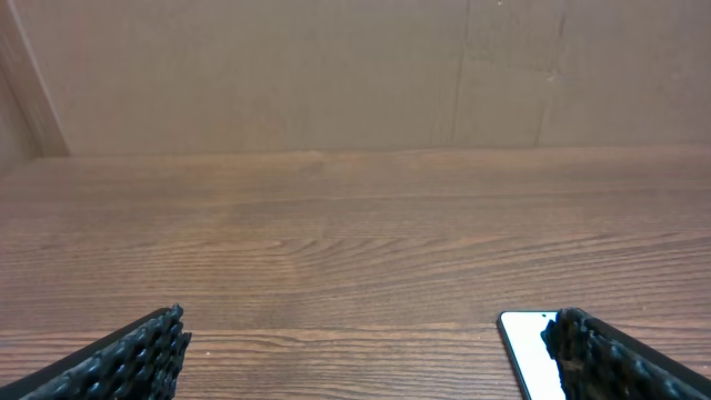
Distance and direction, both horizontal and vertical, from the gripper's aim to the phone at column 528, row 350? 132 mm to the right, 151 mm down
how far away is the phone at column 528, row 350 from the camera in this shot approximately 274 mm
